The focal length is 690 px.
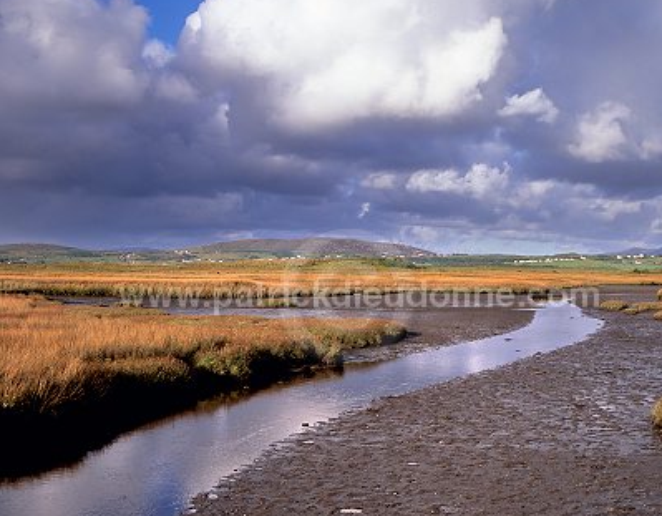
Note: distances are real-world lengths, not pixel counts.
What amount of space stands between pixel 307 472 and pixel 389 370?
53.9 feet

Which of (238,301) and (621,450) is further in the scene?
(238,301)

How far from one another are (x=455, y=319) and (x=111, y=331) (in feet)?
116

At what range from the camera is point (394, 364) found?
3361cm

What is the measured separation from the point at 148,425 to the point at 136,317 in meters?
23.4

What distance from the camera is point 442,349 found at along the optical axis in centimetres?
3968

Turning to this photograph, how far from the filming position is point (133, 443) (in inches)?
721

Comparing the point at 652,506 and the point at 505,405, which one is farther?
the point at 505,405

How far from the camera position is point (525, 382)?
27182mm

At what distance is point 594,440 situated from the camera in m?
17.7

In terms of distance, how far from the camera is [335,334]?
3968cm

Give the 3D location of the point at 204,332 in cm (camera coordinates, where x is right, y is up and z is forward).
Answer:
(-586, -352, 3250)

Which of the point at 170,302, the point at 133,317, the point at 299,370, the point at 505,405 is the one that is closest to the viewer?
the point at 505,405

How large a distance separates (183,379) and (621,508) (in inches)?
636

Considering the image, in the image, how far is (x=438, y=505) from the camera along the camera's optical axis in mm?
12780

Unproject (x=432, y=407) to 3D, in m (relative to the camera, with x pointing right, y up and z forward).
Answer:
(3.31, -4.90, 22.32)

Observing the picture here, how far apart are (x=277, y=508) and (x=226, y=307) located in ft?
181

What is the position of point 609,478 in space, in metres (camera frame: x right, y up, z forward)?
(5.96, -4.73, 14.35)

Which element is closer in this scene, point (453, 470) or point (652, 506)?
point (652, 506)

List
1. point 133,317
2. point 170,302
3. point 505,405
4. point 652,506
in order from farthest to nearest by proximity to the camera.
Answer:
point 170,302 → point 133,317 → point 505,405 → point 652,506

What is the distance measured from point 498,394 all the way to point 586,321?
37.6 m

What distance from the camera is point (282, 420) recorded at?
2108 centimetres

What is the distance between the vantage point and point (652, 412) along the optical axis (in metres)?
19.6
